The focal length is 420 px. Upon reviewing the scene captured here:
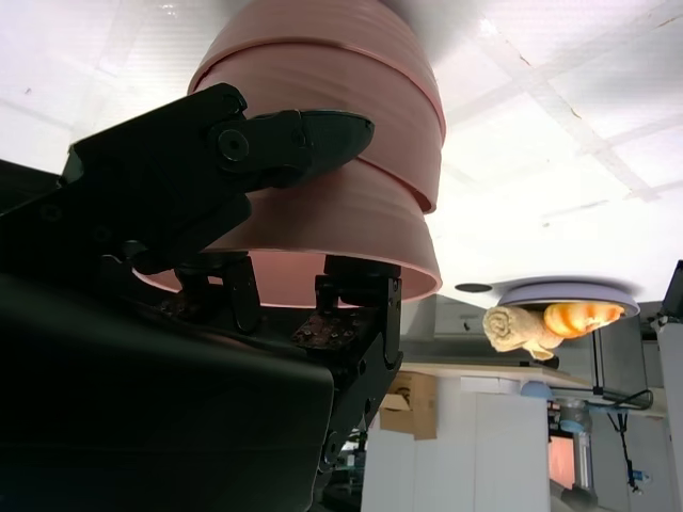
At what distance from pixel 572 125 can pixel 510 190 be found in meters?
0.094

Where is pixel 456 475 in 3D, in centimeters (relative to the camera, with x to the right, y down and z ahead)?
(54.5, 105.8, 203.7)

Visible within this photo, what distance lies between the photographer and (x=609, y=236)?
41.5cm

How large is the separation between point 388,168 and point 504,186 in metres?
0.249

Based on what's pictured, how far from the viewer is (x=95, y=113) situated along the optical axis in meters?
0.307

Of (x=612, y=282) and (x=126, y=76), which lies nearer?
(x=126, y=76)

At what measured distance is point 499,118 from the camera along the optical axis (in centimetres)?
27.2

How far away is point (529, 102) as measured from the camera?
25.4 cm

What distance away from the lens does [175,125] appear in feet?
0.266

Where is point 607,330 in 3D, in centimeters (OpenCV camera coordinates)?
(122.1, 33.2, 193.2)

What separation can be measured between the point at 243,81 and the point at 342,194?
0.053m

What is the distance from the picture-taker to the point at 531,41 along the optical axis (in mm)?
209

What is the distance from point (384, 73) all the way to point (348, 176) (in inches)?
1.91

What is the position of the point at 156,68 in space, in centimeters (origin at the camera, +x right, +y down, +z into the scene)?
(-11.6, -11.7, 25.6)

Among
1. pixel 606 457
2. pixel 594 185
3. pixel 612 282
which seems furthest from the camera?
pixel 606 457

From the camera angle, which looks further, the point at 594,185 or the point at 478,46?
the point at 594,185

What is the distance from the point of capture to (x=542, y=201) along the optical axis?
367 millimetres

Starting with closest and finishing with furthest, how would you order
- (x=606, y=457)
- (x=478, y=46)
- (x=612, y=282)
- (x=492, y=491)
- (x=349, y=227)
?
1. (x=349, y=227)
2. (x=478, y=46)
3. (x=612, y=282)
4. (x=492, y=491)
5. (x=606, y=457)

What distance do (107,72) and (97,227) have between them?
244mm

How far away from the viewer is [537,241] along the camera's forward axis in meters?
0.454

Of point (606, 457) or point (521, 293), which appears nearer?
point (521, 293)

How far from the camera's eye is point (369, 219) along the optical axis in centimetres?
12.6

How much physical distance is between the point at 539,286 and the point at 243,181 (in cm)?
57.1
